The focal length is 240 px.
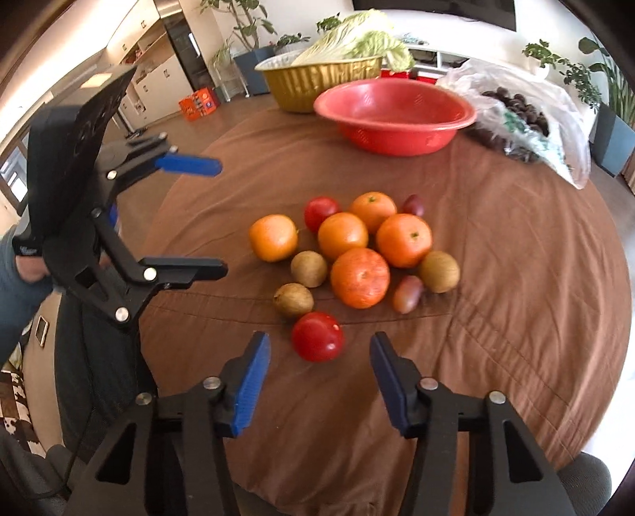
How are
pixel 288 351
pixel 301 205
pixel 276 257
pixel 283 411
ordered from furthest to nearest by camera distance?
pixel 301 205, pixel 276 257, pixel 288 351, pixel 283 411

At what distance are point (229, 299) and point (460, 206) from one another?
221mm

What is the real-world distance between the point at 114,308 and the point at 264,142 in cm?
32.0

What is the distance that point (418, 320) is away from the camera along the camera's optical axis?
0.150 metres

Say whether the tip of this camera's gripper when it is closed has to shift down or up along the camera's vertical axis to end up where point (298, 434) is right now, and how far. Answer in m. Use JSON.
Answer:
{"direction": "down", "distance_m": 0.062}

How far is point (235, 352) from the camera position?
165mm

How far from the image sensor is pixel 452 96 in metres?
0.216

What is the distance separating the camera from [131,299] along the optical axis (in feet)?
0.328

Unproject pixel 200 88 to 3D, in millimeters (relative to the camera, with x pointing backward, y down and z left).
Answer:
(-2165, -2414, 1522)

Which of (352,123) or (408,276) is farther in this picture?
(352,123)

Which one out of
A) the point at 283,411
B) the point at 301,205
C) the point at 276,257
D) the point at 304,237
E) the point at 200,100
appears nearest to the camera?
the point at 283,411

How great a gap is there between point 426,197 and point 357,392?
0.177 meters

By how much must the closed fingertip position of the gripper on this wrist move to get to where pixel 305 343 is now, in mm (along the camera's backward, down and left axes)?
(-6, 2, 8)

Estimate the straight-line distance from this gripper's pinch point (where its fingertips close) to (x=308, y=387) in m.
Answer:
0.038

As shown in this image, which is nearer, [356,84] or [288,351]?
[288,351]

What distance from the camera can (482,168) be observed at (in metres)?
0.213

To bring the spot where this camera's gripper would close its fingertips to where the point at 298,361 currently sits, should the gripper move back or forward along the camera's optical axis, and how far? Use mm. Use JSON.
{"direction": "forward", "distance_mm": 24}

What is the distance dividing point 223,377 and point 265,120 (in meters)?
0.446

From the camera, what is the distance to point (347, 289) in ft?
0.481

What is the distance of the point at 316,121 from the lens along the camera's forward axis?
329 mm

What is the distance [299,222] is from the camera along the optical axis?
0.218 metres

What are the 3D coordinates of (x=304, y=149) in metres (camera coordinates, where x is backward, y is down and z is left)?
(-0.286, -0.164, 0.017)

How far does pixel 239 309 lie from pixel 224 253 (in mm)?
64

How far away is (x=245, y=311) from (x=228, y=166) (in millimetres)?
236

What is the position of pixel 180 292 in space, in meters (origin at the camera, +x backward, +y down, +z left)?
(-0.205, 0.016, 0.131)

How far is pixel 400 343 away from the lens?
0.474 feet
